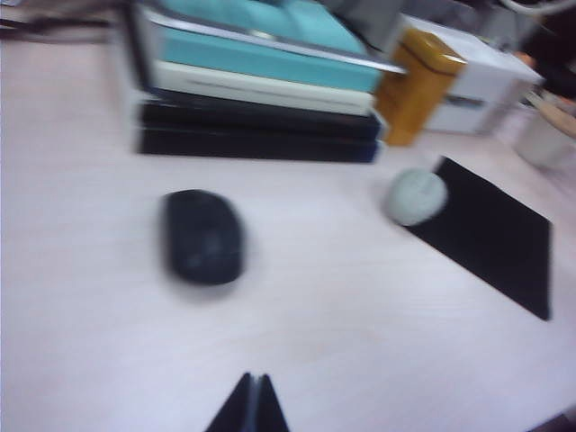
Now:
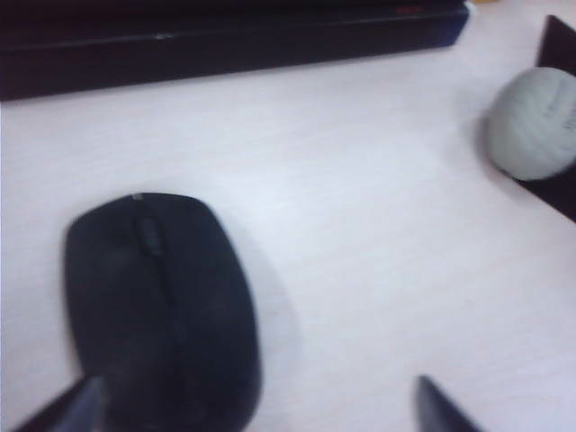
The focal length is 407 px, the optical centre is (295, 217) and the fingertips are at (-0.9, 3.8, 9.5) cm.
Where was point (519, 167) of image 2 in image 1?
[401, 216]
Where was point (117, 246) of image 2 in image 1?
[189, 200]
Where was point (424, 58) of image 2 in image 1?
[353, 167]
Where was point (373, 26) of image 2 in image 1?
[322, 144]
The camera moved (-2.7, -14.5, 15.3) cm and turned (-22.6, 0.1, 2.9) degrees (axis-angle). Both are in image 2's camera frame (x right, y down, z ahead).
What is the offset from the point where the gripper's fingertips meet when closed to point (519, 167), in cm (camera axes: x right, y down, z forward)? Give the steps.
Match in image 1: (401, 216)
Lens distortion: small
Without the rotation = (401, 216) rotated by (22.6, -0.1, -2.9) degrees = (405, 40)
Shift in y = 40 - 167 = -127 px
Pixels from centre = 40 - 217 = -177 px
Depth = (focal length * move down - pixels from centre * move ahead) / shift = (407 * (-14.5) - (-177) * 15.3) / (-127) = (-5901.5 - (-2708.1)) / (-127) = -3193.4 / (-127) = 25.1 cm
Right of the camera = (x - centre x) * depth / focal length = (519 - 295) * 25.1 / 407 = 13.8 cm
Down from the camera = (y - centre y) * depth / focal length = (167 - 217) * 25.1 / 407 = -3.1 cm
From the fingertips = (right, down, depth) - fingertips = (13.8, -3.1, 25.1) - (-0.9, 3.8, 9.5) = (14.7, -6.9, 15.6) cm
Is that point where the fingertips would close? no
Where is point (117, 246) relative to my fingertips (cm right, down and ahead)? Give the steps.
Match in image 1: (189, 200)
Lens distortion: small
Without the rotation = (189, 200) rotated by (22.6, -0.1, -2.9) degrees = (172, 34)
Shift in y = 34 - 246 = -212 px
Pixels from centre = 34 - 217 = -183 px
Depth = (focal length * move down - pixels from centre * move ahead) / shift = (407 * (-14.5) - (-183) * 15.3) / (-212) = (-5901.5 - (-2799.9)) / (-212) = -3101.6 / (-212) = 14.6 cm
Right of the camera = (x - centre x) * depth / focal length = (117 - 295) * 14.6 / 407 = -6.4 cm
Down from the camera = (y - centre y) * depth / focal length = (246 - 217) * 14.6 / 407 = 1.0 cm
From the fingertips = (right, down, depth) - fingertips = (-6.4, 1.0, 14.6) - (-0.9, 3.8, 9.5) = (-5.5, -2.8, 5.1) cm
Is that point where the fingertips would close? no
